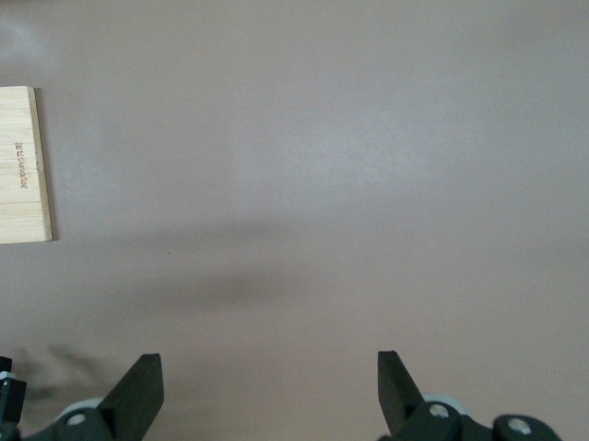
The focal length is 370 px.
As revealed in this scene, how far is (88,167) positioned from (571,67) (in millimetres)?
751

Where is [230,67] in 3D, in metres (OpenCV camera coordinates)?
(-0.096, -0.231, 0.552)

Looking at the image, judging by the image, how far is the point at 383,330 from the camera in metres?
0.589

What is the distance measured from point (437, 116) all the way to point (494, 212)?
0.174 meters

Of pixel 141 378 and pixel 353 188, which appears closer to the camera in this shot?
pixel 141 378

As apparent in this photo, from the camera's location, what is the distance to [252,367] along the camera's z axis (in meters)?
0.598

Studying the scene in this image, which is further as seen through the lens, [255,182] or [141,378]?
[255,182]

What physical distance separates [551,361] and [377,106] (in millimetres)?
500

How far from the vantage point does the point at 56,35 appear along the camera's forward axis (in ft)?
1.805

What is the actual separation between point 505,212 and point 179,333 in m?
0.553

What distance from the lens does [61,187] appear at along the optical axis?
22.54 inches

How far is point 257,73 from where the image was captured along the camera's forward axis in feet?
1.811

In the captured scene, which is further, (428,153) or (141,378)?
(428,153)

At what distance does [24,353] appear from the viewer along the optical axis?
0.600m

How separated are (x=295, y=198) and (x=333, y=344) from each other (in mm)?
246

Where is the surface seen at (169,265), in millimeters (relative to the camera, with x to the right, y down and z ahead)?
(-200, 72, 583)

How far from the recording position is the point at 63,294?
0.590 meters

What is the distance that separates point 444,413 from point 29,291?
682 mm

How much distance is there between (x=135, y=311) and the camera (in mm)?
591

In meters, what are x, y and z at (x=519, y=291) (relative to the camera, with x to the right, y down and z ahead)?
(0.360, 0.113, 0.579)

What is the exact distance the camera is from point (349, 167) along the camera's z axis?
564 mm
